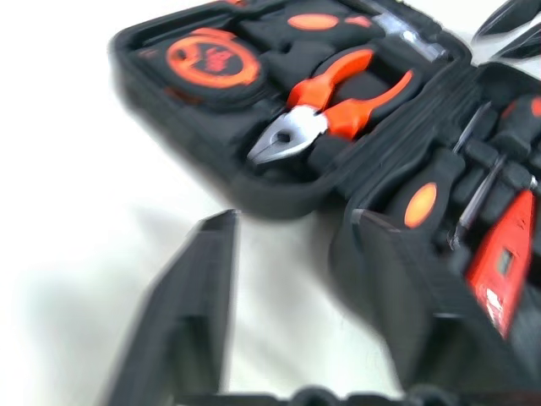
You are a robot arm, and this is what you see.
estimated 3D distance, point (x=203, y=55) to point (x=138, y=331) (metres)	0.15
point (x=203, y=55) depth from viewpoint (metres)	0.18
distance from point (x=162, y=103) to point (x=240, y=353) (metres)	0.11
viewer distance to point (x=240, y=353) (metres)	0.12
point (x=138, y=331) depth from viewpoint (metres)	0.07
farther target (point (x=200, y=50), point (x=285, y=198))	point (x=200, y=50)
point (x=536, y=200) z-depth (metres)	0.17
